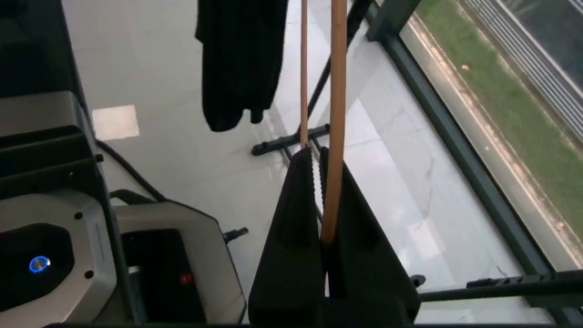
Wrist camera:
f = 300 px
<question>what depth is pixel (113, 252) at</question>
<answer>around 11.7 inches</answer>
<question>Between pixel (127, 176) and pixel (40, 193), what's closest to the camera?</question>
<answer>pixel (40, 193)</answer>
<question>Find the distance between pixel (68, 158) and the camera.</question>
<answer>around 12.4 inches</answer>
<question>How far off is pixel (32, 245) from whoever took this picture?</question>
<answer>around 11.1 inches</answer>
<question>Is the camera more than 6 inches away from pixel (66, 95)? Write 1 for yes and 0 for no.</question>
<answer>1</answer>
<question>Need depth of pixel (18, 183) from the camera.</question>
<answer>around 11.6 inches</answer>
